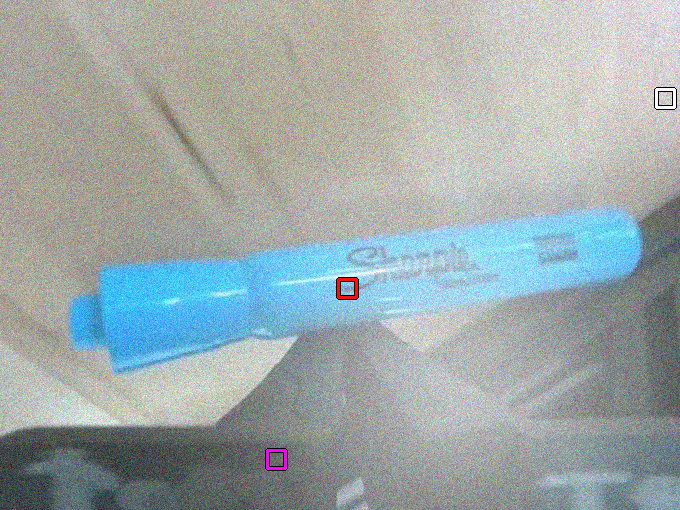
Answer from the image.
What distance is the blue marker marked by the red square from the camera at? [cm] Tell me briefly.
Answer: 8.6 cm or so.
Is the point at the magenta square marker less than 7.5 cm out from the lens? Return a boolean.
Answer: True
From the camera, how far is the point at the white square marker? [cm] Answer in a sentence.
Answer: I'd say 11.2 cm.
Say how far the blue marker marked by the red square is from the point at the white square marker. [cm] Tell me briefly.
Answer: 8.9 cm or so.
